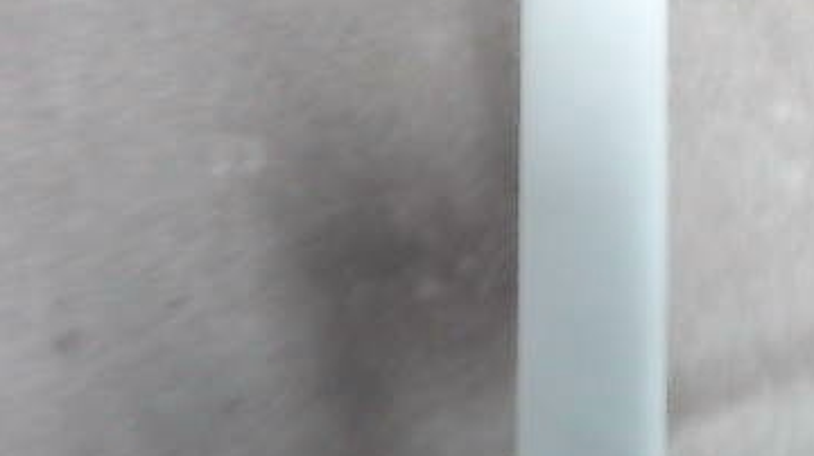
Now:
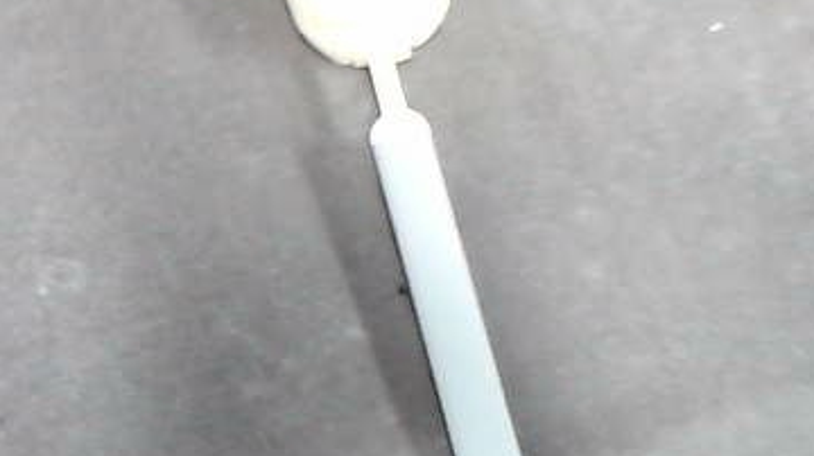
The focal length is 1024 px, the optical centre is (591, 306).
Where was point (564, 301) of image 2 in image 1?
[758, 209]
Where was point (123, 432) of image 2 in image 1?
[297, 324]
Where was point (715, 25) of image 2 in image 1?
out of view
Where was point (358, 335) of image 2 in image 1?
hidden
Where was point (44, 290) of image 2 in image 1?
[219, 170]
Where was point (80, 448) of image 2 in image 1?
[255, 338]
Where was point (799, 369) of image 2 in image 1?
out of view
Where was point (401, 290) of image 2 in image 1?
hidden
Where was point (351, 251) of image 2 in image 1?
hidden
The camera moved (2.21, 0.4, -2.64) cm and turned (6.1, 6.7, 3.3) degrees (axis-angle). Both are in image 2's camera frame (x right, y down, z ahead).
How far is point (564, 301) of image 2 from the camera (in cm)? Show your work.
In image 1: (758, 209)
Lens distortion: small
Without the rotation = (758, 209) rotated by (-6.1, -6.7, -3.3) degrees = (634, 313)
Shift in x = 634 − 564 = 70 px
Pixels from centre = 634 − 591 = 43 px
Depth = (focal length × move right − pixels from centre × move ahead) / shift = (1024 × 2.21 − 43 × (-2.64)) / 70 = (2263.04 − (-113.52)) / 70 = 2376.56 / 70 = 34.0 cm
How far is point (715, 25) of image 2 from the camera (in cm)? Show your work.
In image 1: out of view, so can't triangulate
Depth ≈ 40.7 cm
